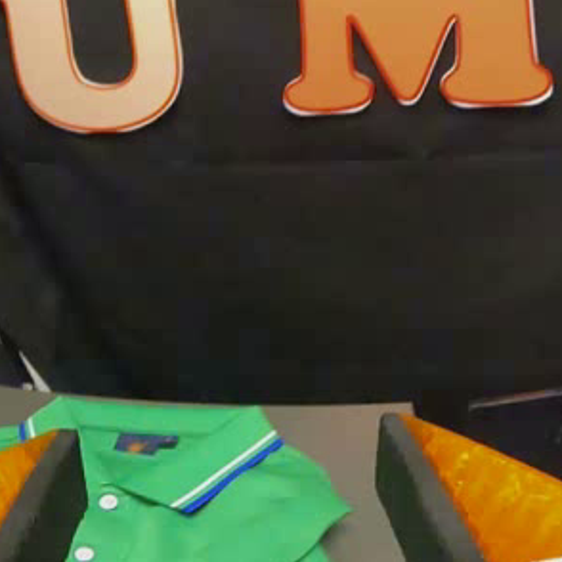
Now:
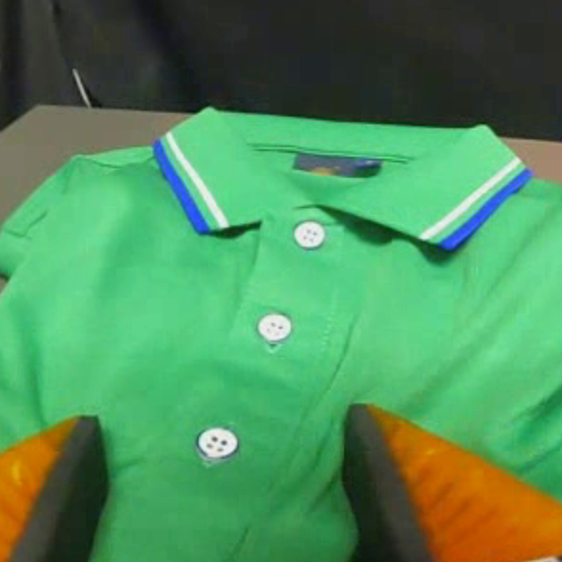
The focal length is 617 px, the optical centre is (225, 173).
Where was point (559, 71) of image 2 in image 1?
[404, 288]
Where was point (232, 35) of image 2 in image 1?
[111, 271]
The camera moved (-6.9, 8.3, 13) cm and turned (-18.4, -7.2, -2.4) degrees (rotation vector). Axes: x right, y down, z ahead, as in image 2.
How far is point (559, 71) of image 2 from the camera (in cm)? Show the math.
Same point in image 1: (404, 288)
Lens distortion: too large to triangulate
Depth by eye ≈ 71.1 cm
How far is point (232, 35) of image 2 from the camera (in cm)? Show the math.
Same point in image 1: (111, 271)
Lens distortion: too large to triangulate
Depth by eye ≈ 85.3 cm
